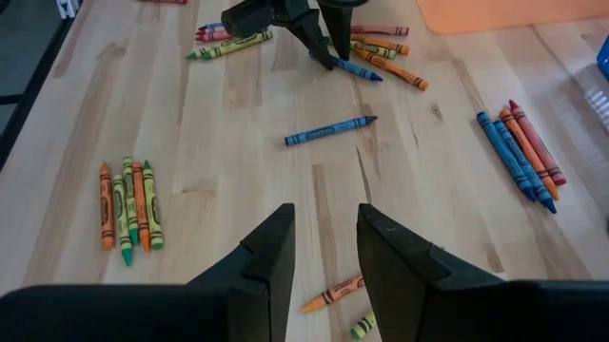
> Quick question: the blue crayon at (525, 186) or the orange wax crayon at (105, 171), which is closer to the gripper's fingertips?
blue crayon
> For the red crayon at (523, 122) to end up at the orange wax crayon at (105, 171), does it shift right or left?
left
> In the direction the gripper is pointing, would moving 42 cm leave the fingertips short of the red crayon at (523, 122)? (Y/N)
N
